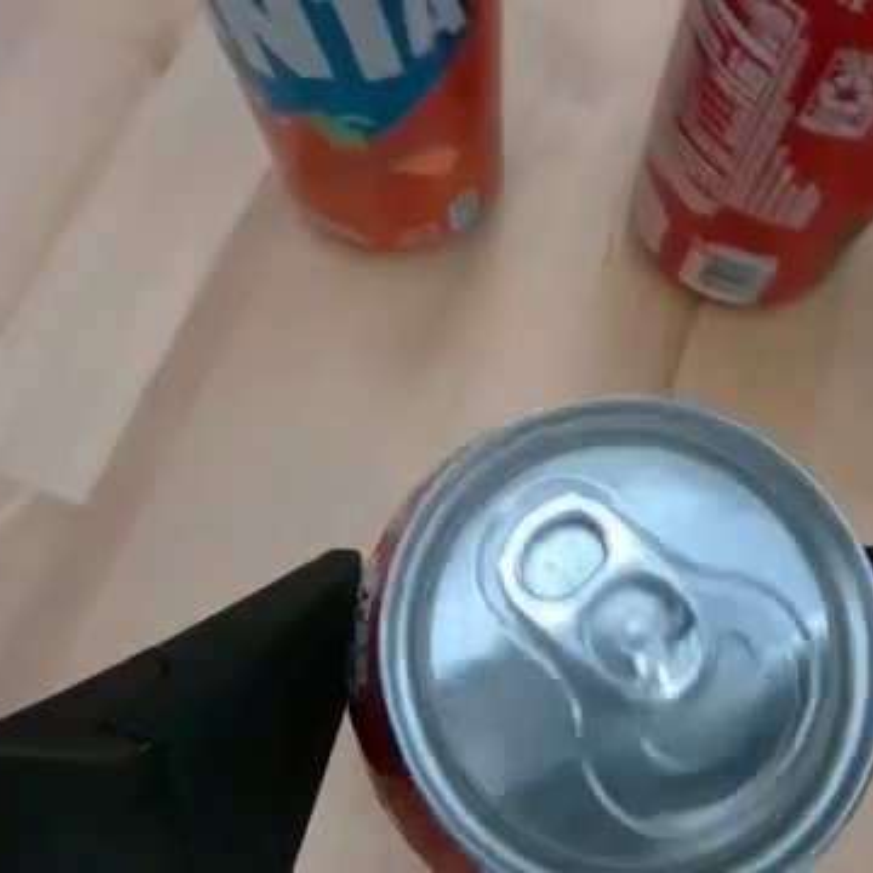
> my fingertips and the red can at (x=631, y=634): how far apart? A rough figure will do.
3 centimetres
